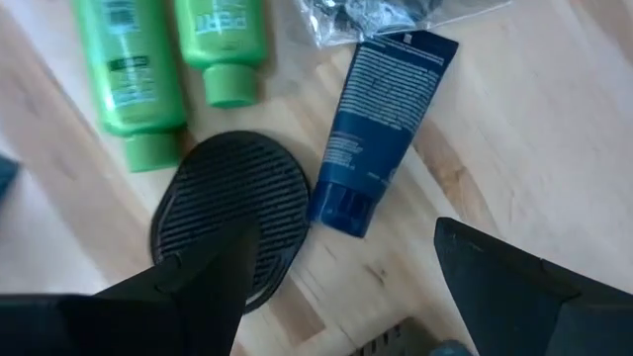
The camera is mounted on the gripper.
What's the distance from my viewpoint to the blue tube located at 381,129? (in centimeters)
about 14.4 centimetres
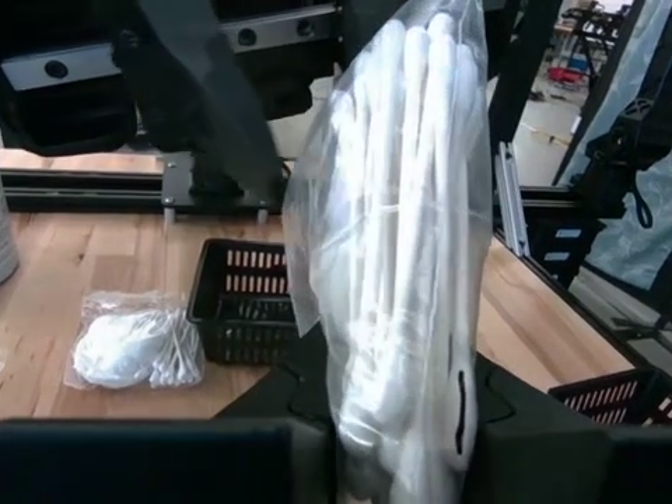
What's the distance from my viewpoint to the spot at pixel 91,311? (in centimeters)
about 36.2 centimetres
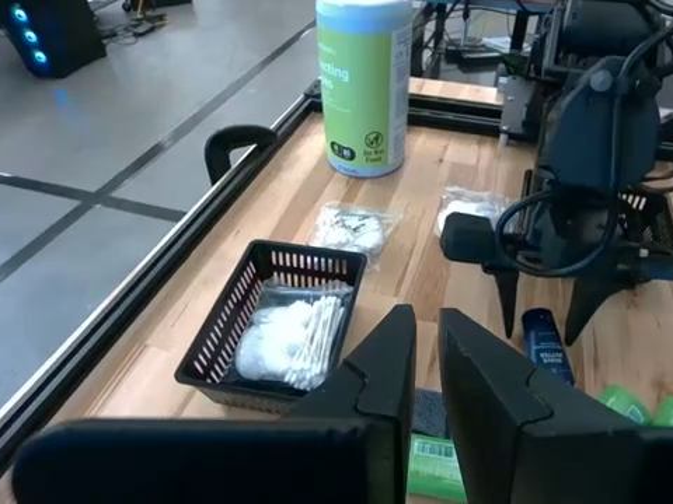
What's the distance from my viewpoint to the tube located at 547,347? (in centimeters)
about 35.6 centimetres
